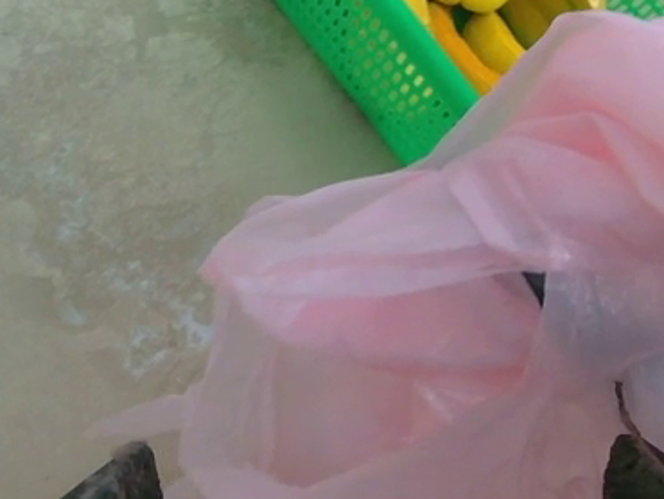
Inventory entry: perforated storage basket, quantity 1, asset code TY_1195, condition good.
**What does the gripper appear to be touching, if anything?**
A thin pink plastic bag

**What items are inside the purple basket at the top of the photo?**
The basket is green rather than purple, and it holds yellow and orange items.

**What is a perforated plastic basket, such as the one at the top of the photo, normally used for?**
It is normally used for holding, carrying or draining items such as produce.

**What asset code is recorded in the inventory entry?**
TY_1195

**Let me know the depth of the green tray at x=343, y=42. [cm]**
That's 37.9cm.

